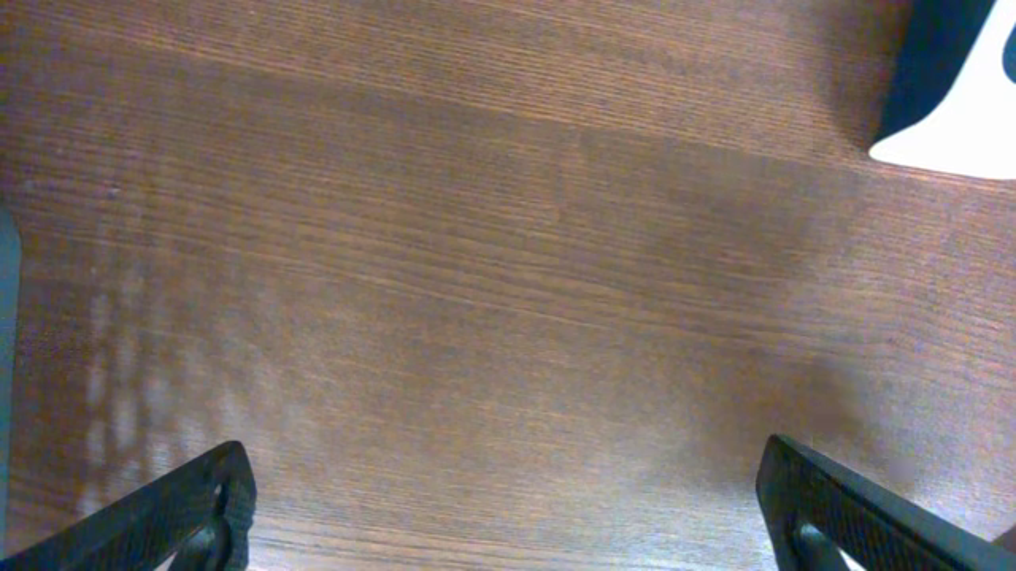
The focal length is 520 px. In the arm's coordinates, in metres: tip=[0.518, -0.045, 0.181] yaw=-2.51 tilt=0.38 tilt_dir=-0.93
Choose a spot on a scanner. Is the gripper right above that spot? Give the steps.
Scanner: at (961, 135)
Spot straight below the gripper: (509, 319)
Offset right in the picture ~ 0.201 m
Offset up in the picture ~ 0.092 m
Picture right, in the arm's axes = (cos(yaw), sin(yaw)) = (cos(-2.51), sin(-2.51)) = (-0.807, -0.590)
Picture up, in the arm's axes = (-sin(yaw), cos(yaw)) = (0.590, -0.807)
Move = offset right * picture right + offset up * picture up = 0.201 * (-0.807, -0.590) + 0.092 * (0.590, -0.807) = (-0.108, -0.193) m
New position = tip + move = (0.518, -0.045) + (-0.108, -0.193) = (0.410, -0.238) m
Length of the move = sqrt((-0.108)**2 + (-0.193)**2) = 0.221 m
Lined up (within 0.02 m)? 0.221 >= 0.02, so no
